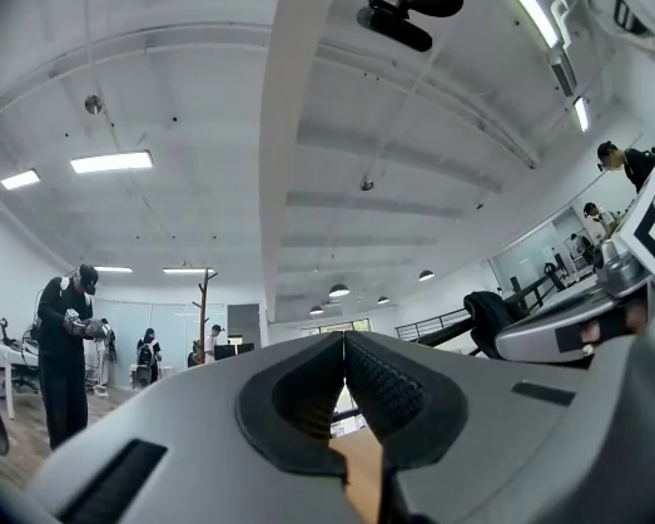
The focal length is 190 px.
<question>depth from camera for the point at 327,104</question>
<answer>1.99 m</answer>
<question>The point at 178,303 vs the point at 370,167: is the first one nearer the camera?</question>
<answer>No</answer>
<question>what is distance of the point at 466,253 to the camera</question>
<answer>6.16 m</answer>
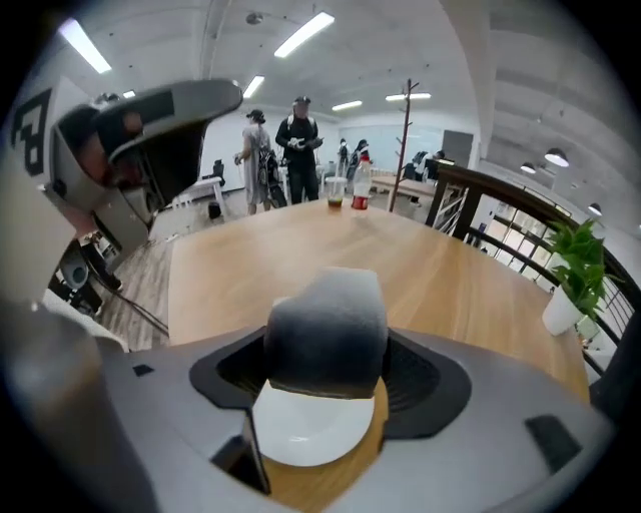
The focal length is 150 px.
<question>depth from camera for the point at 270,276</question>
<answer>0.31 m</answer>
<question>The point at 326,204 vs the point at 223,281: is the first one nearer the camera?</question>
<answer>No</answer>
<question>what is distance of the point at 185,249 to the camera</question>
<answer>0.38 m</answer>
